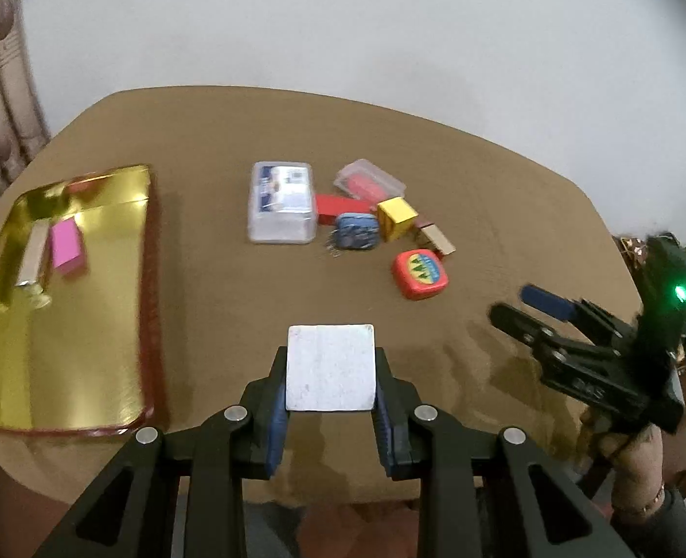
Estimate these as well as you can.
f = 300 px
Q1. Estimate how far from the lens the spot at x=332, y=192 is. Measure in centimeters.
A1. 33

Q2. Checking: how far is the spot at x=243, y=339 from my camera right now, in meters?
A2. 0.22

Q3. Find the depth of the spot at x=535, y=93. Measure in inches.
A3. 17

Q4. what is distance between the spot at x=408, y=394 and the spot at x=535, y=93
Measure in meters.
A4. 0.66

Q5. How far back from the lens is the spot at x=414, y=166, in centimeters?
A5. 40

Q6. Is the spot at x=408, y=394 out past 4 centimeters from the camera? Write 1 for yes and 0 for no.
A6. 1

